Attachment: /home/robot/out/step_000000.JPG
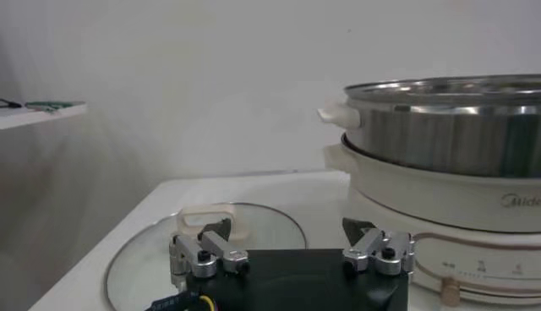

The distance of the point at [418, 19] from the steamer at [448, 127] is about 47.1 centimeters.
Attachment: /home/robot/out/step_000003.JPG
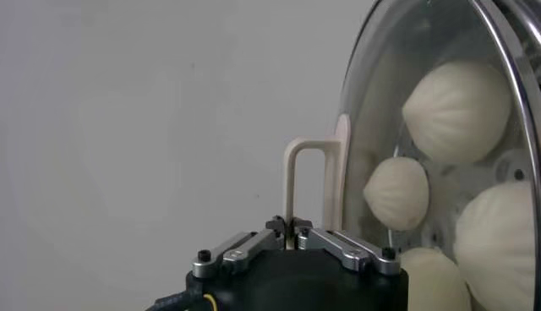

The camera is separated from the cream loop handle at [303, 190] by 52.5 centimeters.
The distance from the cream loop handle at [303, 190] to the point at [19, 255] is 56.4 centimeters.
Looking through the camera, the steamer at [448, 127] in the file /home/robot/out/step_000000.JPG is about 25.0 centimeters away.
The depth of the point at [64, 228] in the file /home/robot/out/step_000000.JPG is 79.1 centimeters.
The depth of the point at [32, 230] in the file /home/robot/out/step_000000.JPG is 79.3 centimeters.
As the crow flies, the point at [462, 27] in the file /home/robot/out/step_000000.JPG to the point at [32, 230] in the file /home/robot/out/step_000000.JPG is 122.1 centimeters.
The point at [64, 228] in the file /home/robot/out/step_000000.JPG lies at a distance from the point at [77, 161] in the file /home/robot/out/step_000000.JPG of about 21.7 centimeters.
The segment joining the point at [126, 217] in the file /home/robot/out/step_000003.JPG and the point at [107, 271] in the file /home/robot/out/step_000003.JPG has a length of 11.6 centimeters.
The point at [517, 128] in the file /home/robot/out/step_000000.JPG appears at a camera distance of 22.9 centimeters.
